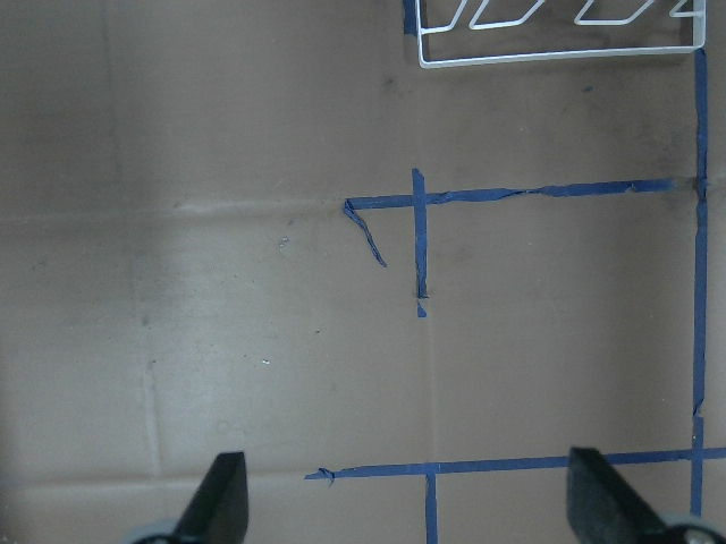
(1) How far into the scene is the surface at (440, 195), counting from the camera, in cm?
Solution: around 44.9 centimetres
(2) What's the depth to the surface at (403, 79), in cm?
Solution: around 43.8 centimetres
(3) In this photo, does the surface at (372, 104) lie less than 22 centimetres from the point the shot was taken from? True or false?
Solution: false
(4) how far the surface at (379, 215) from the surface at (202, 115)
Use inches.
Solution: around 6.7 inches
